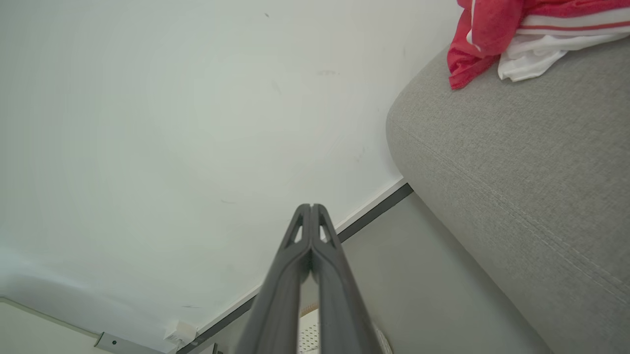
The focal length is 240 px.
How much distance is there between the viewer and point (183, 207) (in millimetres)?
672

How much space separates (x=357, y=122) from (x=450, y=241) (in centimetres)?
36.2

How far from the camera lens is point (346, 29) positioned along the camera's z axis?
0.492 m

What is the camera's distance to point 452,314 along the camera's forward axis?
1.523ft

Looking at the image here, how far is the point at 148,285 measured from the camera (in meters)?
0.816

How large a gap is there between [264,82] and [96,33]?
33.8 centimetres

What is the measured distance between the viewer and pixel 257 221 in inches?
28.60

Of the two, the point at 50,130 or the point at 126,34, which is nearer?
the point at 126,34

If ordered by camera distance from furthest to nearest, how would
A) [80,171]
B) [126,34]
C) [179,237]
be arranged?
[179,237] > [80,171] > [126,34]

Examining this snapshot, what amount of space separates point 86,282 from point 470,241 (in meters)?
1.103

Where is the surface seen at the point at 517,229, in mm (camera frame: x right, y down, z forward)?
(173, 29, 199)

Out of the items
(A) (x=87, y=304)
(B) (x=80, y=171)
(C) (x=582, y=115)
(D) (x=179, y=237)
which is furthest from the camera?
(A) (x=87, y=304)

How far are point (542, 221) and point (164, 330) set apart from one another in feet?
4.020

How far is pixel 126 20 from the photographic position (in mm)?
444

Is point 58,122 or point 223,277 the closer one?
point 58,122

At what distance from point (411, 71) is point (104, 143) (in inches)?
29.26

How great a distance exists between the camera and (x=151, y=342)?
98.0 cm

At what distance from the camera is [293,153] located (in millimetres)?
624

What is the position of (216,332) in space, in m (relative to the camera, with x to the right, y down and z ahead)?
(-0.404, 0.564, 0.977)

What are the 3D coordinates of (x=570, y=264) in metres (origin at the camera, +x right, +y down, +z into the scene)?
(0.180, 0.049, 0.160)

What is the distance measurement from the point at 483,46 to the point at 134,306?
1.190 meters

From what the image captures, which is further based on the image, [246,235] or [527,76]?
[246,235]

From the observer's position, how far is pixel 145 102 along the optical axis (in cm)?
52.3
